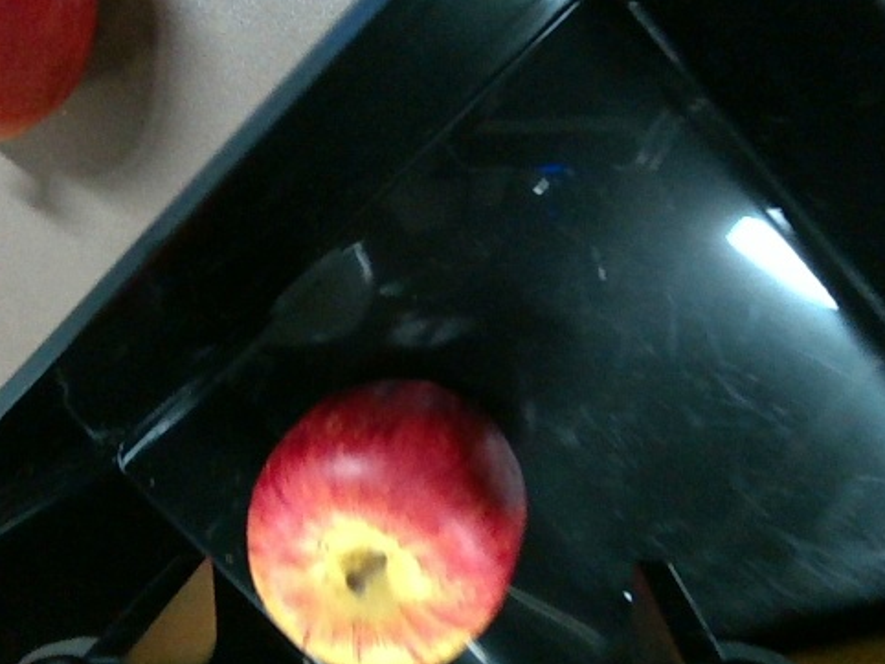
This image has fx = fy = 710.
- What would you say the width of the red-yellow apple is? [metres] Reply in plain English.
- The estimated width of the red-yellow apple is 0.065 meters.
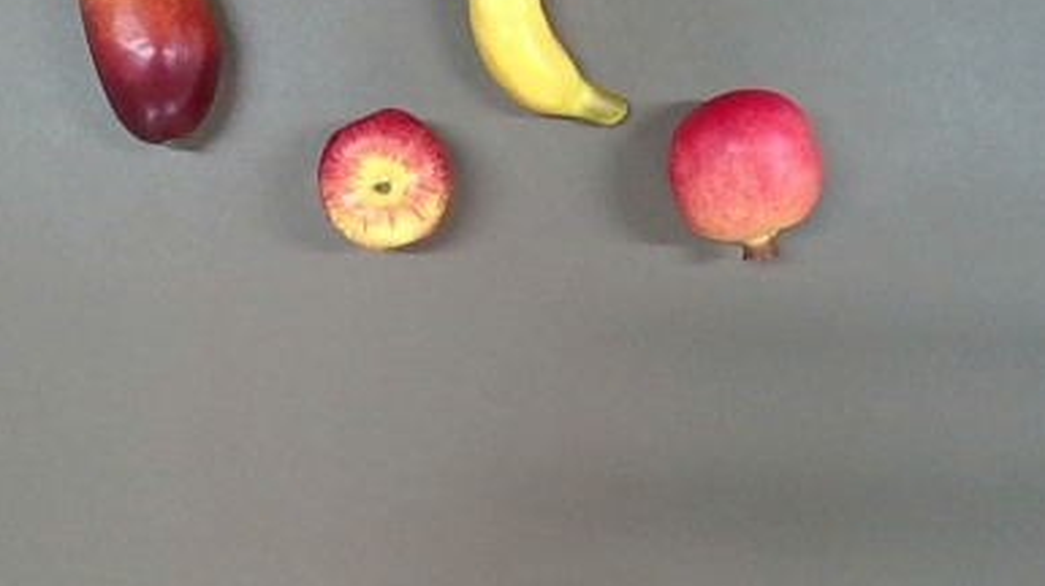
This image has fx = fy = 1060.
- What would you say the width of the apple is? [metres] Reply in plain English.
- The estimated width of the apple is 0.068 meters.
